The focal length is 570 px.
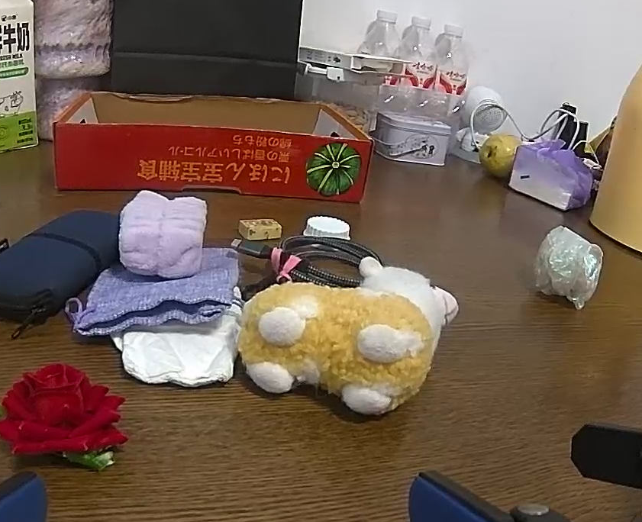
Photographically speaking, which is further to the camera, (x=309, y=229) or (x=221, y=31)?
(x=221, y=31)

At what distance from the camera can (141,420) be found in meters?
0.26

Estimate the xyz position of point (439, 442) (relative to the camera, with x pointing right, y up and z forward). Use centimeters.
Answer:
(6.3, -9.1, 28.0)

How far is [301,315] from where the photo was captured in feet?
0.92

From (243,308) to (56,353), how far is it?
109 millimetres

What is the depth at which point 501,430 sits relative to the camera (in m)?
0.29

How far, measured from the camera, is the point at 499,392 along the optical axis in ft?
1.08

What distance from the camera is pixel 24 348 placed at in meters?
0.29

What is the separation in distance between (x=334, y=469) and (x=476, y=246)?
1.186 feet

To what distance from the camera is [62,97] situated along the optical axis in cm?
69.7

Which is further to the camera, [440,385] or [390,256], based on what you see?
[390,256]

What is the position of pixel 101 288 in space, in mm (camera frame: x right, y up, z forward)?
(-140, -16, 346)

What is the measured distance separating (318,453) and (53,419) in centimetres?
12.3

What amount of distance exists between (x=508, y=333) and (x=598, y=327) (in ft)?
0.35

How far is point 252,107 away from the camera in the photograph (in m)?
0.76

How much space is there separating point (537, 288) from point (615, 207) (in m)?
0.29

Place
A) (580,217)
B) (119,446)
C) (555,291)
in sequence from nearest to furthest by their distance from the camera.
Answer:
(119,446) → (555,291) → (580,217)

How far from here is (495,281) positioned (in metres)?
0.48

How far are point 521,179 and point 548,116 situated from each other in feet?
1.05

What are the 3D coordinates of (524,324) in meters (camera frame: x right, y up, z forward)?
(0.158, -0.045, 0.418)

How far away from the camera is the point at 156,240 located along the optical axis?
0.35m

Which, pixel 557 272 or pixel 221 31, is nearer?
pixel 557 272

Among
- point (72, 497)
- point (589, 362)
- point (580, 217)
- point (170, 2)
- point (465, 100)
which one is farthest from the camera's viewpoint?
point (465, 100)
